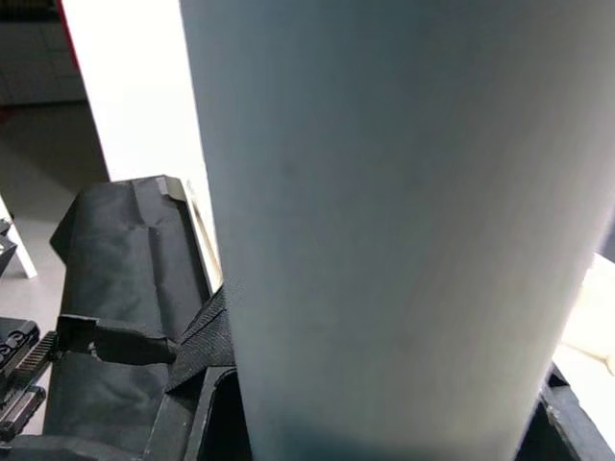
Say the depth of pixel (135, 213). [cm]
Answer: 48.8cm.
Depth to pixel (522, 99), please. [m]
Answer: 0.035m.
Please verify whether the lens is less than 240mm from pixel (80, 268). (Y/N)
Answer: N.
